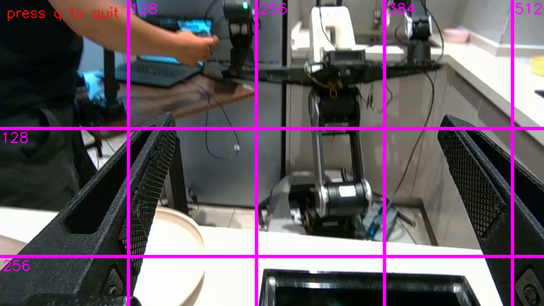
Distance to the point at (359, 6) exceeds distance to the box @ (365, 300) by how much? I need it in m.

About 1.64 m.

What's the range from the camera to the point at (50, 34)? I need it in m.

About 0.67 m.

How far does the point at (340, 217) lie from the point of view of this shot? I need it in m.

About 1.27 m.

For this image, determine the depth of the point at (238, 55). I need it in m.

About 1.23 m.

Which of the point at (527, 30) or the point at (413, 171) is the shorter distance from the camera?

The point at (527, 30).

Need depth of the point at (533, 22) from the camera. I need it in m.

About 1.30 m.

